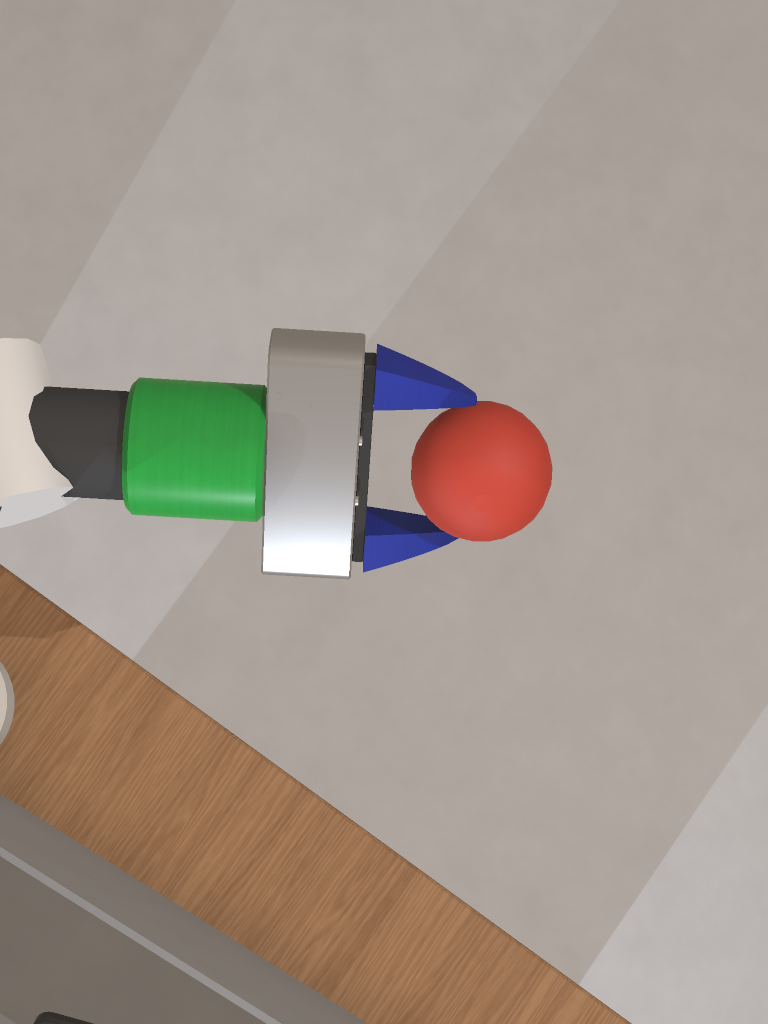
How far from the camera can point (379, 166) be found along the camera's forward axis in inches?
78.63

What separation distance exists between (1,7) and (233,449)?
4.530 feet

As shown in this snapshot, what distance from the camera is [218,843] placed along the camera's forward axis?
1.182 metres

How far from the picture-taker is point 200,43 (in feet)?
6.610

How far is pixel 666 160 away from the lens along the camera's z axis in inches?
79.03

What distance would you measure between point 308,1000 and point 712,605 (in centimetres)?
95.1

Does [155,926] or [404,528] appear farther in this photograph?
[155,926]

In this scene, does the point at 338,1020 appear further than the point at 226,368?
No

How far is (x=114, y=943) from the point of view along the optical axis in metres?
1.167

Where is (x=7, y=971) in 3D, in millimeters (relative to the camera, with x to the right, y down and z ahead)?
(-259, 316, 1162)

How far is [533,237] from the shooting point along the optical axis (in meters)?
1.989

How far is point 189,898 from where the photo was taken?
1.176 m

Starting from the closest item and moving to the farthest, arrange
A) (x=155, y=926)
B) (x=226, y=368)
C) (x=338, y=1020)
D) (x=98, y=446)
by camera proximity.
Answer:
(x=98, y=446)
(x=155, y=926)
(x=338, y=1020)
(x=226, y=368)

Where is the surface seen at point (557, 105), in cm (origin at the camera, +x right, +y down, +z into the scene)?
(20.7, -48.5, 201.4)

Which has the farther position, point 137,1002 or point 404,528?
point 137,1002

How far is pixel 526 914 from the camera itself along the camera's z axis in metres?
1.870

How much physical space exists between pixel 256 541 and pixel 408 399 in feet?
3.663

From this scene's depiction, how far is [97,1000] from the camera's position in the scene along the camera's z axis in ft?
3.809

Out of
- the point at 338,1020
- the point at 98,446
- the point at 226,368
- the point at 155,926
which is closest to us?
the point at 98,446

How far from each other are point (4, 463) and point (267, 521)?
0.133m

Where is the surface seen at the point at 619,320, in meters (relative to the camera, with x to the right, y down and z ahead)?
(0.275, -0.224, 1.976)

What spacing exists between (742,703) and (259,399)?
47.60 inches
